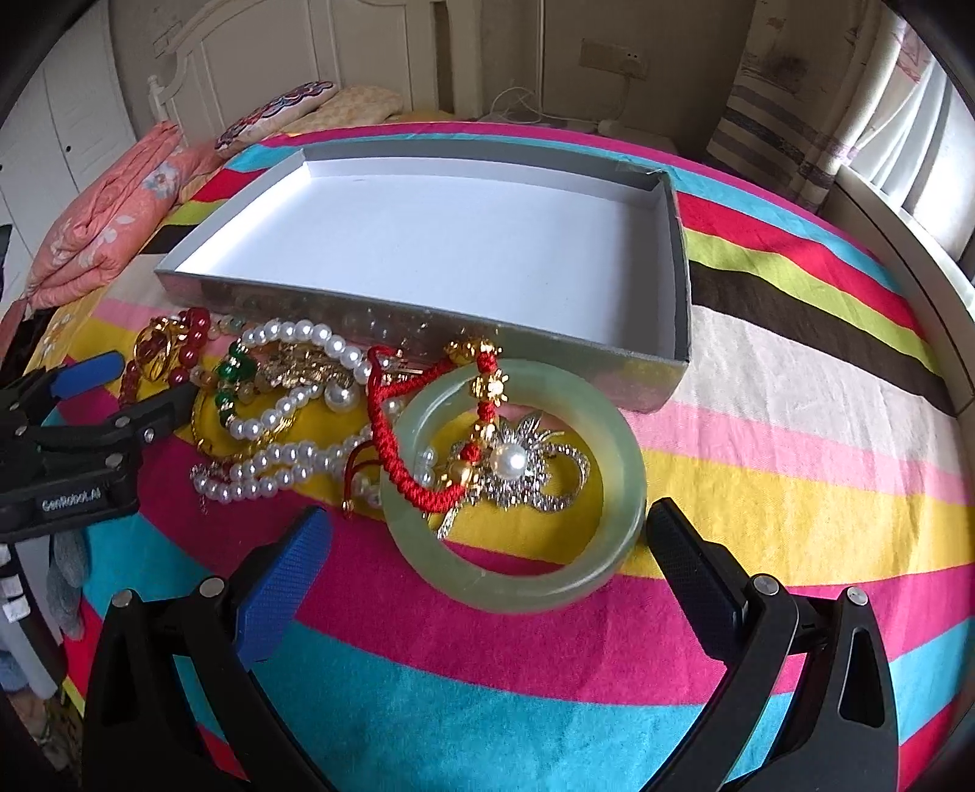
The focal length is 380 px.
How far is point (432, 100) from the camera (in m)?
0.800
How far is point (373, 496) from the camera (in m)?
0.114
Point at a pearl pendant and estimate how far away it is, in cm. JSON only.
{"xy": [509, 460], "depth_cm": 11.1}
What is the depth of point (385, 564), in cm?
10.7
